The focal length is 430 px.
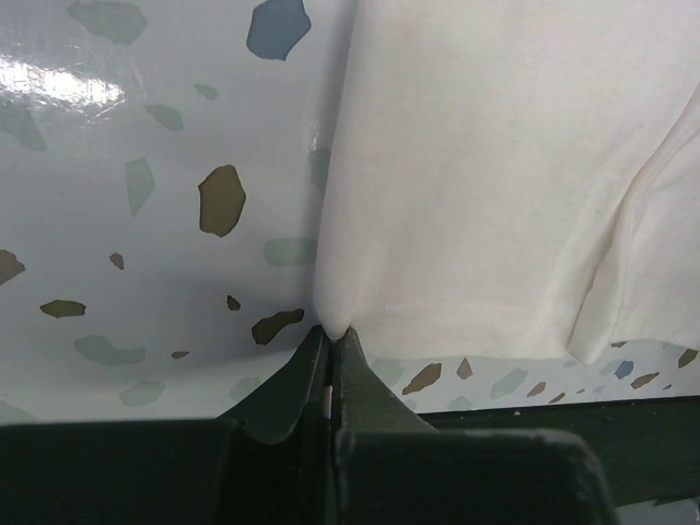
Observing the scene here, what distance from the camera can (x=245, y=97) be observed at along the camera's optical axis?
0.10 meters

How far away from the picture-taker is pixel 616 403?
24.8cm

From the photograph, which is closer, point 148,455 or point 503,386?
point 148,455

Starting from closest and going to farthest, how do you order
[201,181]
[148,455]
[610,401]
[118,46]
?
[148,455] → [118,46] → [201,181] → [610,401]

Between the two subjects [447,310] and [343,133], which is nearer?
[343,133]

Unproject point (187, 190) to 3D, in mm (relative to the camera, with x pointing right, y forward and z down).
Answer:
(-44, 111, -20)

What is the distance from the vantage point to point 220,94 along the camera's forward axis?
0.10 m

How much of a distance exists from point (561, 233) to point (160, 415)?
0.522 feet

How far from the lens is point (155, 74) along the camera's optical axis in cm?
9.5

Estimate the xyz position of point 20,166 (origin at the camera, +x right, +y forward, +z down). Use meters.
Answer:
(-0.077, 0.097, -0.023)

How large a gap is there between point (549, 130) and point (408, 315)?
0.08 metres

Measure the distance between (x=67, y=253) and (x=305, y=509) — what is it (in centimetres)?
9.1

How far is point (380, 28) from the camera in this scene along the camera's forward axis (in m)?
0.10

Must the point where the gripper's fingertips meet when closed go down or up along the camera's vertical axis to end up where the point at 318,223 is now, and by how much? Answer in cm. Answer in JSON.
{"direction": "up", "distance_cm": 3.7}

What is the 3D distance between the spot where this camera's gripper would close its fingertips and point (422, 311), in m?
0.04

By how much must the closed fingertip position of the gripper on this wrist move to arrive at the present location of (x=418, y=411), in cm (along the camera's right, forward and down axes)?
(3.6, 4.5, 4.2)

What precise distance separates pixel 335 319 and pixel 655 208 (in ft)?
0.44

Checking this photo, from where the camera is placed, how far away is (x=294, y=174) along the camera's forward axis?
0.12 metres

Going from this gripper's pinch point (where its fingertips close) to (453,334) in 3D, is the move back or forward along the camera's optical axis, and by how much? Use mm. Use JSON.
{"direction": "forward", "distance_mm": 20}

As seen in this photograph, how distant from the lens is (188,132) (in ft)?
0.34

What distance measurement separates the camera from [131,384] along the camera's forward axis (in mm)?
138

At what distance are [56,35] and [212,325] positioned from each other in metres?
0.08

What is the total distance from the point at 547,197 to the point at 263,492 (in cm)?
13.4

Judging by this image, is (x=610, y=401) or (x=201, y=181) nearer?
(x=201, y=181)

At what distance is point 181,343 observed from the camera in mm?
135

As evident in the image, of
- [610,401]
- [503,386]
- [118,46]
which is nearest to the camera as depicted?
[118,46]

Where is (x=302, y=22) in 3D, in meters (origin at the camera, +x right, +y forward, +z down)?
(-0.013, 0.099, -0.057)
